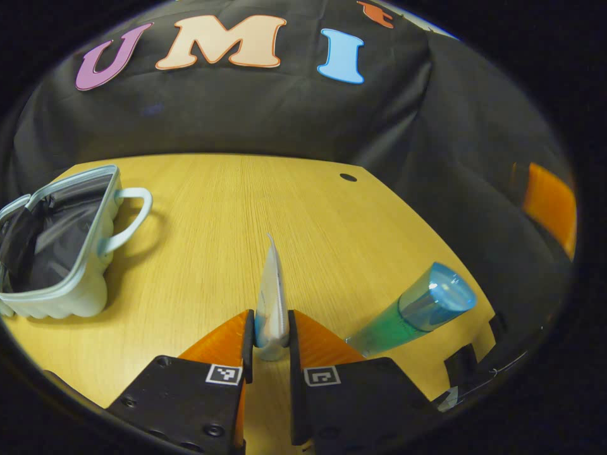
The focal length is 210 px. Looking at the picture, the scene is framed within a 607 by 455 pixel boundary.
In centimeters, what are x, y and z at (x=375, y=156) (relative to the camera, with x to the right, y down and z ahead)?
(27.8, -29.8, 68.1)

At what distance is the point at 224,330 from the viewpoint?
0.099 meters

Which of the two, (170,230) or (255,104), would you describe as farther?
(255,104)

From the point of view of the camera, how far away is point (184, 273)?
19.9cm

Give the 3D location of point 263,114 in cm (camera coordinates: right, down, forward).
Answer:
(-10.0, -36.4, 47.9)

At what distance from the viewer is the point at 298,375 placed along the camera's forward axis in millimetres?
62

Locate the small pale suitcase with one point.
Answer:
(54, 253)

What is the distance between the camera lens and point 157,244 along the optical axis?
0.221m

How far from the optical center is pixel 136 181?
0.341 metres

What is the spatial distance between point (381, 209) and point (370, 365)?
43.1cm

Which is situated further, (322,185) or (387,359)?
(322,185)

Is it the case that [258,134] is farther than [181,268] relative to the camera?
Yes

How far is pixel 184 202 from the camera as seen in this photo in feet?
1.025

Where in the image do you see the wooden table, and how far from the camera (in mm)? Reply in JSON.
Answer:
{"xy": [225, 208], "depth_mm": 323}

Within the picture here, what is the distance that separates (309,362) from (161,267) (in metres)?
0.212

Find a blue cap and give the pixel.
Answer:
(415, 309)

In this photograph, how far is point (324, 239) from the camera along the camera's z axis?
314 millimetres

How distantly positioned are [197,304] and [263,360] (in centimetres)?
9.4

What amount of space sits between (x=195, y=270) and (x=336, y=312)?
0.173 meters

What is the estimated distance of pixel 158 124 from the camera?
0.401 m
